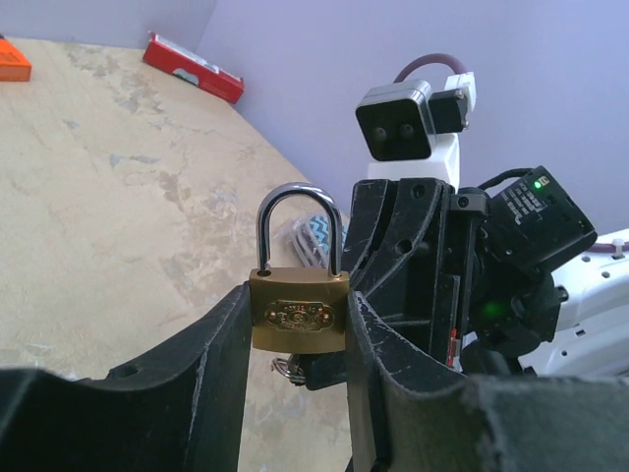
Q1. Which sits in front relative to the camera, the spot at pixel x=57, y=255 or the spot at pixel x=220, y=51?
A1. The spot at pixel x=57, y=255.

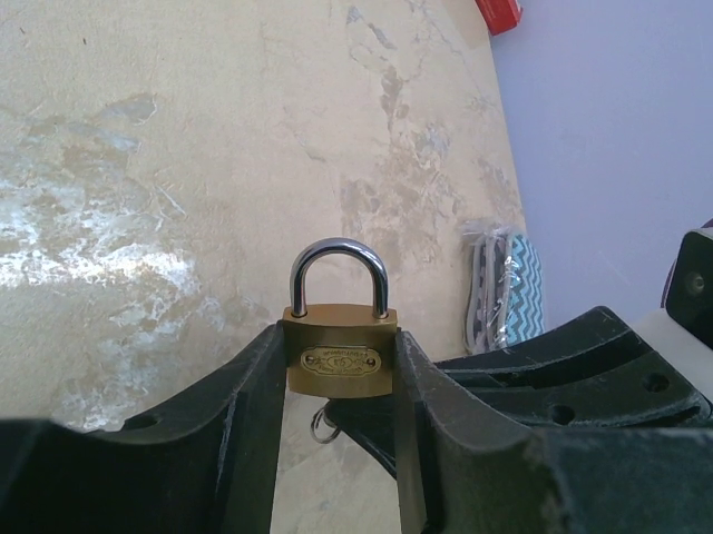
Q2. Which sits in front relative to the camera, the spot at pixel x=301, y=264 or the spot at pixel x=261, y=176?
A2. The spot at pixel x=301, y=264.

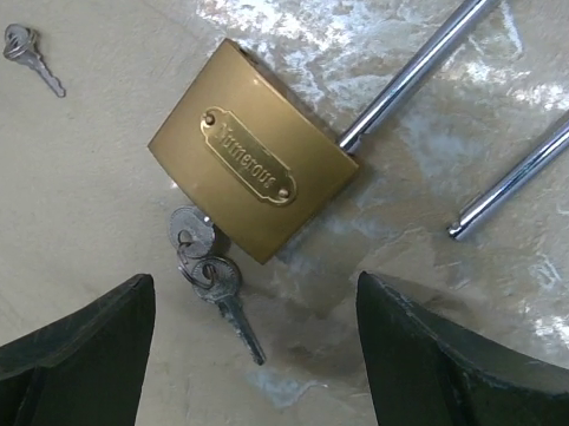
Q3. Which sits in front relative to the camera, the spot at pixel x=465, y=386 or the spot at pixel x=66, y=323?
A3. The spot at pixel x=465, y=386.

